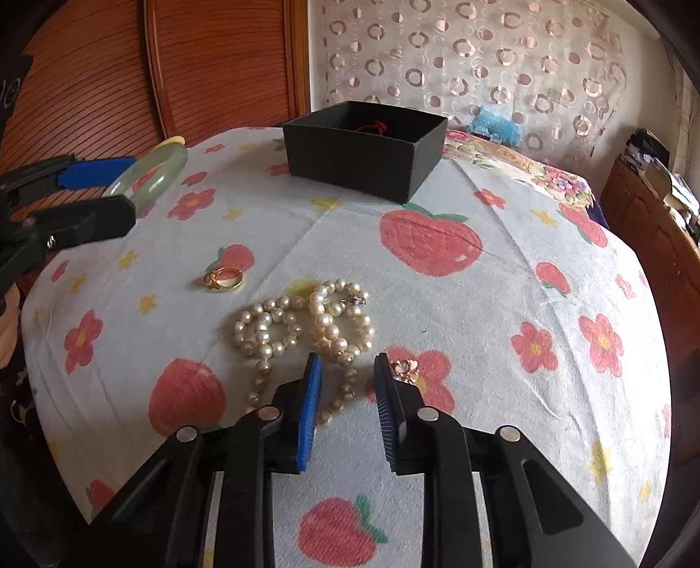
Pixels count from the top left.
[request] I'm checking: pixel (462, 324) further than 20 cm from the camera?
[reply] No.
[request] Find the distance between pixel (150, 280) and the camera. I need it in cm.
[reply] 16.6 cm.
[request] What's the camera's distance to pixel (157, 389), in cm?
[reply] 11.4 cm.
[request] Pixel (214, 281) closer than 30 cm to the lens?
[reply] Yes.
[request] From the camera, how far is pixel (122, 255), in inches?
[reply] 7.4 in.
